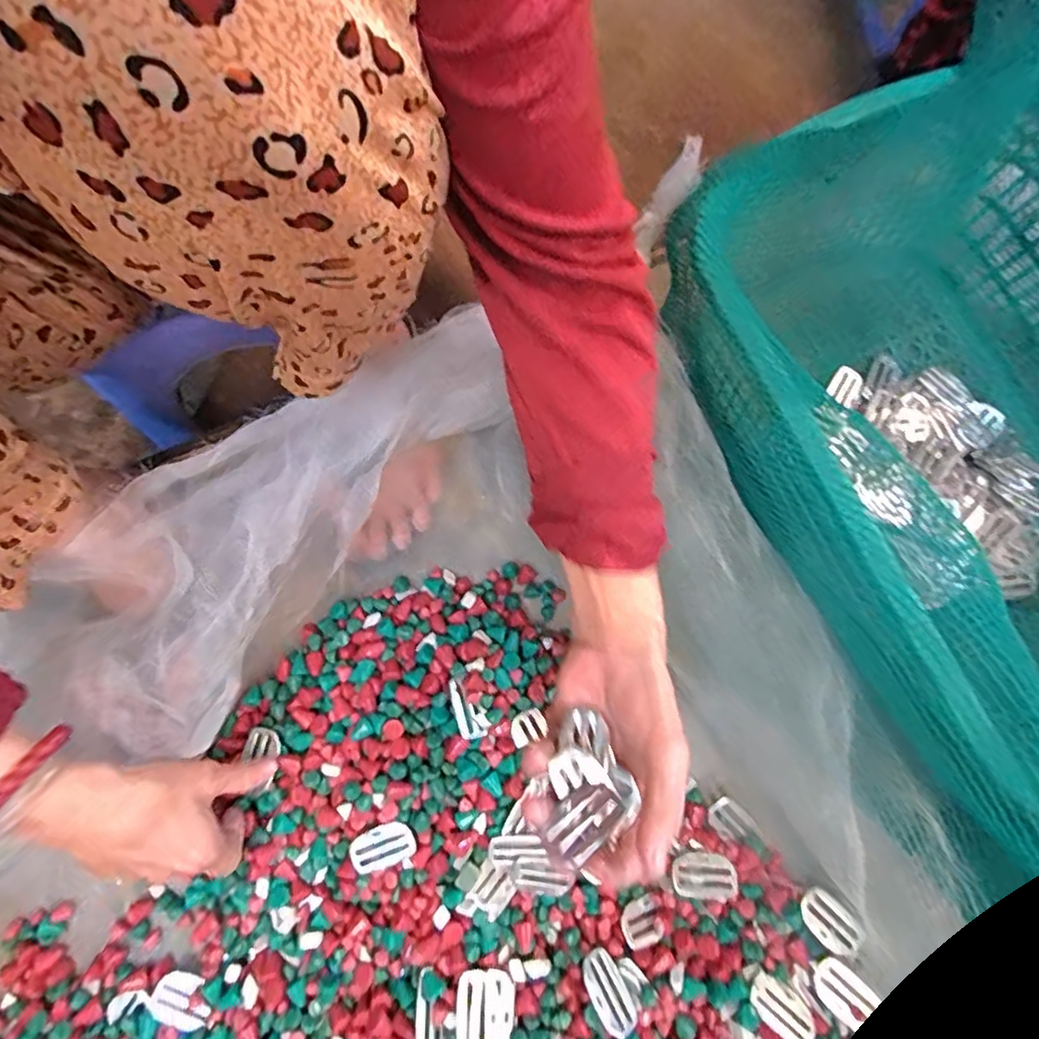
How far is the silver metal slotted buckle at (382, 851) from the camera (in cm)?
41.9
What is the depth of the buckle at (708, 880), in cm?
42.4
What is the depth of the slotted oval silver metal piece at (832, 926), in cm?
41.7
